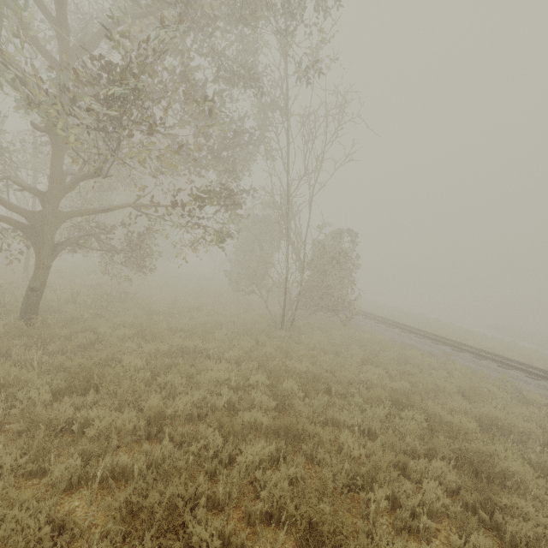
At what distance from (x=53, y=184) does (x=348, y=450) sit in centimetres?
979

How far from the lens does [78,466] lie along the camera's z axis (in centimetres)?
349

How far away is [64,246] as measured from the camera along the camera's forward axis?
27.2ft

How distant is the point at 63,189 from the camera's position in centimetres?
760

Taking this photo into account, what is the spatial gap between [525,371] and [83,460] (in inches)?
603

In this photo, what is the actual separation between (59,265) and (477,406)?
78.2 feet

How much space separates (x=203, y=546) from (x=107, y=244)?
35.8 feet

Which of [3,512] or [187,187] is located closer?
[3,512]

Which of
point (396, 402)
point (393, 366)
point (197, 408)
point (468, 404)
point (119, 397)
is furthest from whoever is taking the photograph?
point (393, 366)

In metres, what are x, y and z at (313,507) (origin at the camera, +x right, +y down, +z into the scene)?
(0.45, 2.63, 3.09)

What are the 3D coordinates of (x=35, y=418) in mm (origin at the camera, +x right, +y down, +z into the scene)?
(-3593, 2174, 4129)

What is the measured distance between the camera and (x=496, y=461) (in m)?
4.98

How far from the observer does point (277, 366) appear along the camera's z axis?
7203 mm

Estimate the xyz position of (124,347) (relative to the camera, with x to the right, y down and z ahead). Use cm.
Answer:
(-399, 195, 732)

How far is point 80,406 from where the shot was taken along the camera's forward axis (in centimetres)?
478

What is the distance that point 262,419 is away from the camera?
5070mm

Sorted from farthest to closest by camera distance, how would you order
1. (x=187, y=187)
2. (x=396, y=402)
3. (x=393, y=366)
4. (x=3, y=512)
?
(x=187, y=187) > (x=393, y=366) > (x=396, y=402) > (x=3, y=512)

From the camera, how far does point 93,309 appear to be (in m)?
9.52

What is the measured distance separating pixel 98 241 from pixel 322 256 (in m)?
9.90

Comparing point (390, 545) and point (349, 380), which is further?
point (349, 380)

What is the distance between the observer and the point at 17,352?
5820 mm

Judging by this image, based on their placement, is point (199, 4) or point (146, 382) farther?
point (199, 4)

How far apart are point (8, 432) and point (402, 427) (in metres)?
7.27
